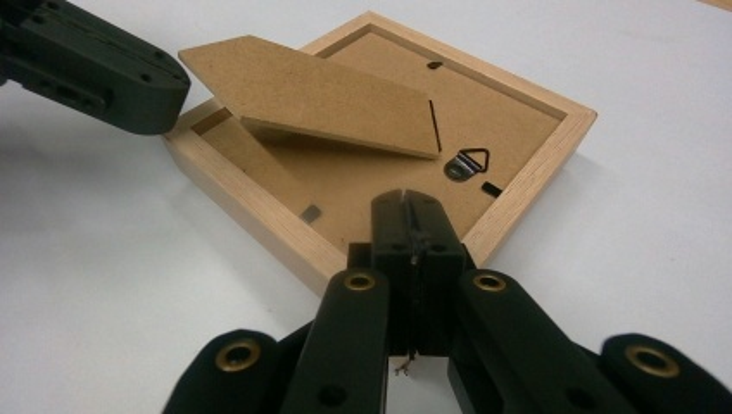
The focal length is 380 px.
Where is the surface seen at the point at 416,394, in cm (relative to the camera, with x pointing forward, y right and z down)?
(11.3, 1.6, 5.7)

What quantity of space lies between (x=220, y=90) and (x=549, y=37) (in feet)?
0.70

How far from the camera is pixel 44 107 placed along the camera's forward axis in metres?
0.19

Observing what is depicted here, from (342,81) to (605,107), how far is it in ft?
0.47

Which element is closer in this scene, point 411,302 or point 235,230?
point 411,302

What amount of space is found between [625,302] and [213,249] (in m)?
0.15

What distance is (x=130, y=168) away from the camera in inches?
6.60

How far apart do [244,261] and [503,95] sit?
12.4cm

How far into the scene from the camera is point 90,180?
0.536ft

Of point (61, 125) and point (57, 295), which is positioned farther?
point (61, 125)

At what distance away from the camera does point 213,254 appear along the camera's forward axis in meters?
0.14

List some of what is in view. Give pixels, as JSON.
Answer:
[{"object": "small metal hanger", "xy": [466, 164]}]

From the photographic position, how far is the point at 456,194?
127 mm

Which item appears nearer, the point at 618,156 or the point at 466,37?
the point at 618,156

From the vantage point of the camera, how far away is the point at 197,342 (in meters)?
0.12

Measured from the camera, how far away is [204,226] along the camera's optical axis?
14.9 cm

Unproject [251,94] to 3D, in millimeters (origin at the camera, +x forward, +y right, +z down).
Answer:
(114, -35, -34)

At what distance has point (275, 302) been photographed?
0.13 meters
